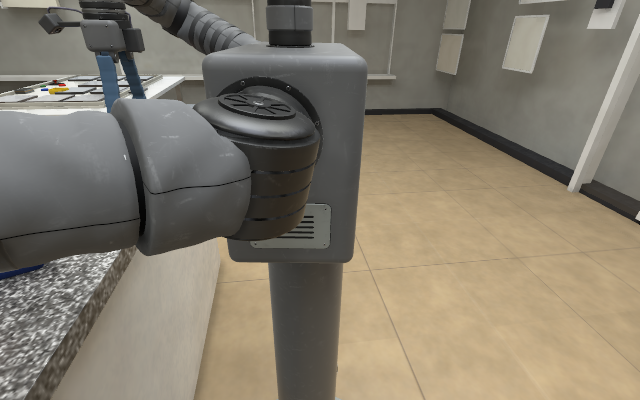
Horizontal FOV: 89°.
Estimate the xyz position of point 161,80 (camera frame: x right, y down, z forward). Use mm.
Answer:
(-1955, -1474, 4006)

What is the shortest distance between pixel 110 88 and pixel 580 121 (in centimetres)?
419.4

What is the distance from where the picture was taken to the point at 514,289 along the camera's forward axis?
6.190ft

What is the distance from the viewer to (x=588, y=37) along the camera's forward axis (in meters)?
3.224

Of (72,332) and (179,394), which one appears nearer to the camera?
(72,332)

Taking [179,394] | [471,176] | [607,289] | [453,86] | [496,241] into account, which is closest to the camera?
[179,394]

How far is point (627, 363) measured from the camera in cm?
147.6

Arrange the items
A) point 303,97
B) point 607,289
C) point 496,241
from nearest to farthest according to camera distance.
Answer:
point 303,97, point 607,289, point 496,241

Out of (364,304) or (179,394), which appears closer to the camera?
(179,394)

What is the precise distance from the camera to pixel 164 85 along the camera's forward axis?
3.680m

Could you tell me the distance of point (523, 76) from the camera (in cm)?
407.7

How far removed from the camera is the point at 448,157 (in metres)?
3.815

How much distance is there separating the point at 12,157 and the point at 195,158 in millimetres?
88

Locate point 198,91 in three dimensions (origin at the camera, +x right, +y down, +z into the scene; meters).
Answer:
(-1.941, -1.733, 5.188)

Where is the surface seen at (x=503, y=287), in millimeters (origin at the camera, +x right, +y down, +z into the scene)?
(1074, 512, 1900)

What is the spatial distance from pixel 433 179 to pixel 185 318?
2.676 m

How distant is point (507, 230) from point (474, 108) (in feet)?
10.806

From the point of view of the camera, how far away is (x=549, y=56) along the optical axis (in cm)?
368.3

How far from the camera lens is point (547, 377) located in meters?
1.410

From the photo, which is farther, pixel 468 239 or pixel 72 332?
pixel 468 239

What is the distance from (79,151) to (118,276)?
625mm

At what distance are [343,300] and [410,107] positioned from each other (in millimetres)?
4822

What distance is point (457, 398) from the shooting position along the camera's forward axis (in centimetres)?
132.4
